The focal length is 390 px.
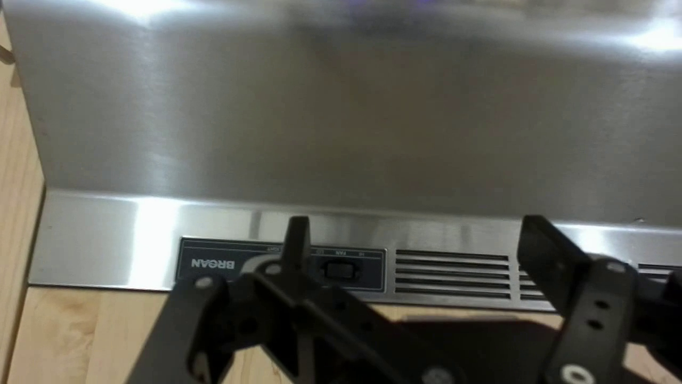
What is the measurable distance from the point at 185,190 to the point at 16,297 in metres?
0.130

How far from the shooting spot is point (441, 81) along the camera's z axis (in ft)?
0.604

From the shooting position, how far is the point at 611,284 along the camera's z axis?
0.107m

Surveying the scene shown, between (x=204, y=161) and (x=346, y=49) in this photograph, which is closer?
(x=346, y=49)

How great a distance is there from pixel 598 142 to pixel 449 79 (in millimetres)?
100

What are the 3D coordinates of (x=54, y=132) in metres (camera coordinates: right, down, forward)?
(-0.162, -0.034, 0.220)

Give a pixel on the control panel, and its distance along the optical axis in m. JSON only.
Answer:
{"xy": [234, 252], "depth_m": 0.274}

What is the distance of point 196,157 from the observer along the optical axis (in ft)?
0.776

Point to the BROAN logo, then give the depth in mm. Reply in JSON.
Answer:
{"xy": [213, 263], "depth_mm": 271}

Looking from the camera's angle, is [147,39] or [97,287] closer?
[147,39]

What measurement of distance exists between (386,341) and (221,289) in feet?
0.158

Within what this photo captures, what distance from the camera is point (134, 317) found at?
0.263 m

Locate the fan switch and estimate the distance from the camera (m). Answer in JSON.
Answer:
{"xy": [341, 271], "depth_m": 0.271}

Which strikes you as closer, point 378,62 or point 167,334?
point 167,334

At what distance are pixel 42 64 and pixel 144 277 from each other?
14.5 cm

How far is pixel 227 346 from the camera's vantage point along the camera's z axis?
11.0cm

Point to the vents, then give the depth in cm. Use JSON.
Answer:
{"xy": [452, 276], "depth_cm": 27.8}

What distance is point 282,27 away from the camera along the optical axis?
165 mm

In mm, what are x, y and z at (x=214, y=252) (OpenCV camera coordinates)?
(-90, 41, 273)

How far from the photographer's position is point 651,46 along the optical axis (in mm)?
173

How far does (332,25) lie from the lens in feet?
0.542
